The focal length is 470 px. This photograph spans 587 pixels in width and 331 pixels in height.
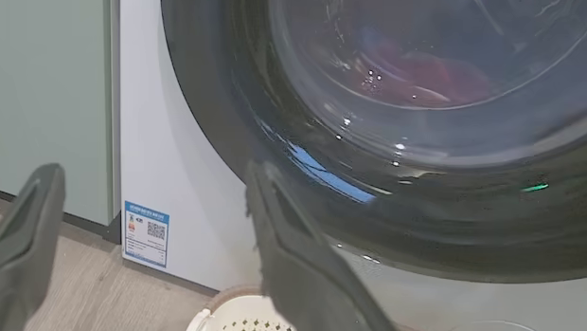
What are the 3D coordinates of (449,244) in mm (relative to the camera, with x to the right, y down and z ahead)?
(141, 72, 497)

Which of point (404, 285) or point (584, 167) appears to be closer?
point (584, 167)

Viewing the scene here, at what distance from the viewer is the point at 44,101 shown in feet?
1.753

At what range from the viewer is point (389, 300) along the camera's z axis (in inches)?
24.12

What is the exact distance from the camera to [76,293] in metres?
0.663

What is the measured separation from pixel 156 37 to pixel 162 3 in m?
0.057

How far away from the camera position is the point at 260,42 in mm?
449

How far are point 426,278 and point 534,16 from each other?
0.973 ft

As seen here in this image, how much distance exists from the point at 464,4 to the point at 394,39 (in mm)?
61

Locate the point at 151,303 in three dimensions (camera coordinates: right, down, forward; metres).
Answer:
(-0.204, 0.201, 0.670)

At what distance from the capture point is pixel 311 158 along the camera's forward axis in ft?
1.612

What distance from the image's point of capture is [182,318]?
662 millimetres

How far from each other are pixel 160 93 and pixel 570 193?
0.382m

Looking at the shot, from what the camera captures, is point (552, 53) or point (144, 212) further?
point (144, 212)

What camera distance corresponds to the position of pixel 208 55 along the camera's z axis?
0.431m

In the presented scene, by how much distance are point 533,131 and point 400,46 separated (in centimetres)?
13.5

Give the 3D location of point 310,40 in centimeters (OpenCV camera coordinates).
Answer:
(1.6, -12.1, 46.1)

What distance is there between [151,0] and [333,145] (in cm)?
23.3

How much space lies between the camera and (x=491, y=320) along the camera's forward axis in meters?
0.601

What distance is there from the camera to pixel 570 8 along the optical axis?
411mm
